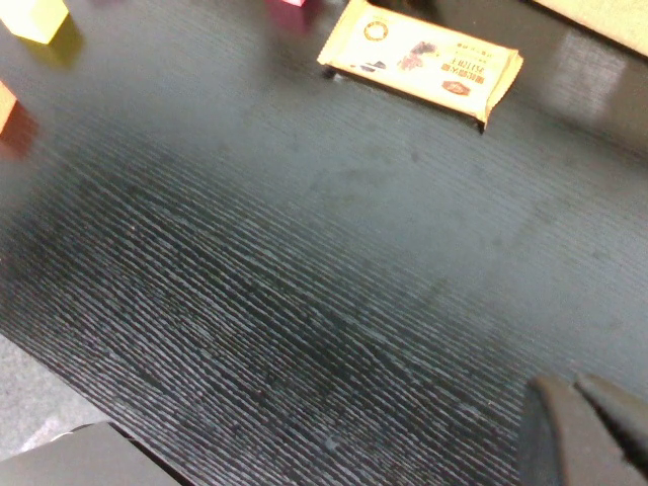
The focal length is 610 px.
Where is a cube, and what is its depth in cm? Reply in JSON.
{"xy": [34, 20], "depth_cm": 48.4}
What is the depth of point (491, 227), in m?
0.425
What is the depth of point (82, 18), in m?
0.504
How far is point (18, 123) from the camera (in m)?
0.475
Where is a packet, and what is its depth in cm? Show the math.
Location: (443, 66)
Edge pixels: (336, 26), (508, 90)
Size in the image = √((508 − 336)² + (90 − 26)²) = 184 px
Real size ≈ 13.9 cm
Depth = focal length × real size / size in the image = 610 × 13.9 / 184 = 46.1 cm
